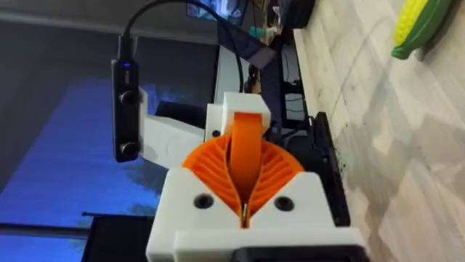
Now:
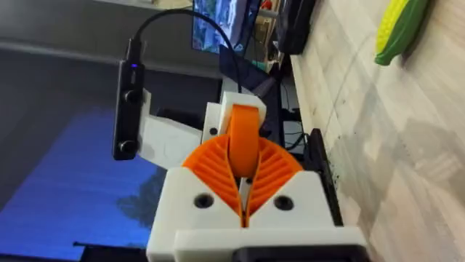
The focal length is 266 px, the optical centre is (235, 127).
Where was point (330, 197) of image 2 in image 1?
[336, 187]
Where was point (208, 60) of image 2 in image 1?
[204, 26]
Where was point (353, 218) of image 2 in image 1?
[361, 209]
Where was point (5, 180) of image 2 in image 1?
[8, 155]
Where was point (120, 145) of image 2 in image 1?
[122, 147]
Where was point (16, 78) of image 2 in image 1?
[4, 50]
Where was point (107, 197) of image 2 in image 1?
[110, 169]
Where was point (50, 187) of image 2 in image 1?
[53, 161]
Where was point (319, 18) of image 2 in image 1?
out of view
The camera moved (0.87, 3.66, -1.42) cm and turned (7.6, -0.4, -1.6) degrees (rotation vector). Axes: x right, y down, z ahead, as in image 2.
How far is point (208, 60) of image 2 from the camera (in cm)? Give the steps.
Match in image 1: (204, 26)
Lens distortion: small
Corrected for the turn = (204, 26) rotated by (-7.6, 0.4, 1.6) degrees = (209, 64)
Shift in y = 64 - 60 = 4 px, too small to triangulate
Estimated depth ~ 303.3 cm
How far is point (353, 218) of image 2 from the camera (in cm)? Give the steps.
Match in image 1: (361, 209)
Lens distortion: small
Corrected for the turn = (361, 209) rotated by (-7.6, 0.4, 1.6) degrees = (367, 254)
Shift in y = 254 - 218 = 36 px
Pixels from centre = 254 - 127 = 127 px
Depth = (focal length * move down - pixels from centre * move ahead) / shift = (266 * 3.66 - 127 * (-1.42)) / 36 = (973.56 - (-180.34)) / 36 = 1153.9 / 36 = 32.1 cm
